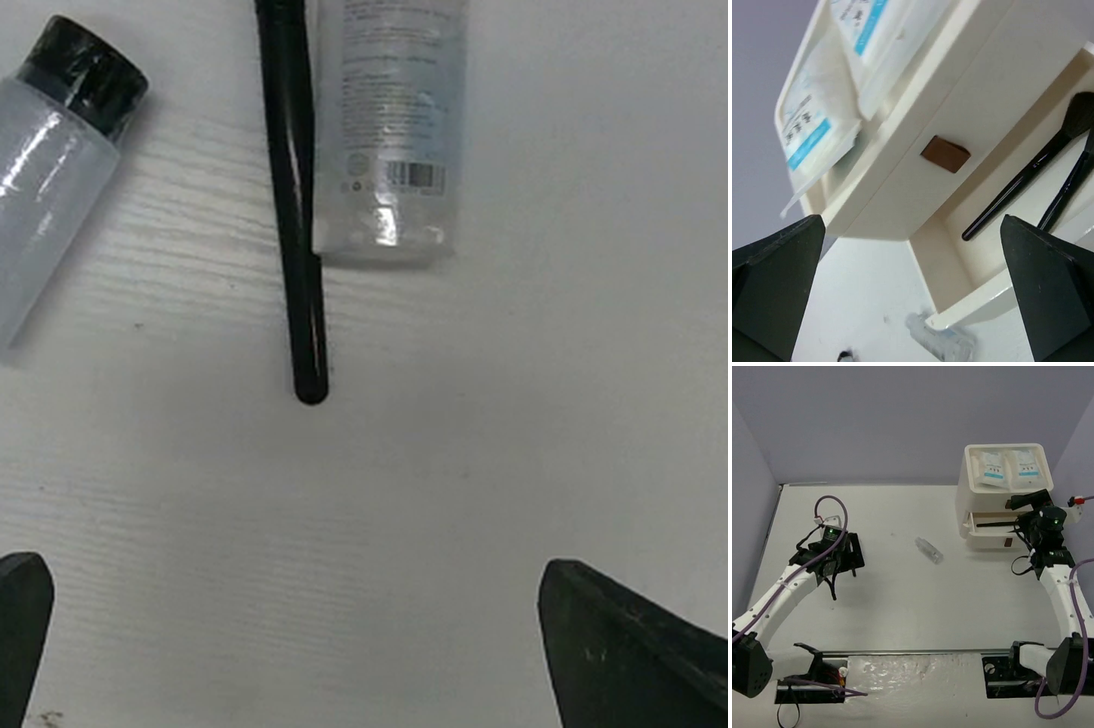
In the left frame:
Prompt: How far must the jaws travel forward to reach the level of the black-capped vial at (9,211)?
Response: 10.8 cm more.

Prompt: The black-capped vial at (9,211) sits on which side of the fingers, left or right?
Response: I'm going with left.

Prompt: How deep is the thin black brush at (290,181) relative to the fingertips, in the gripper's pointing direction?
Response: Close to 13.6 cm.

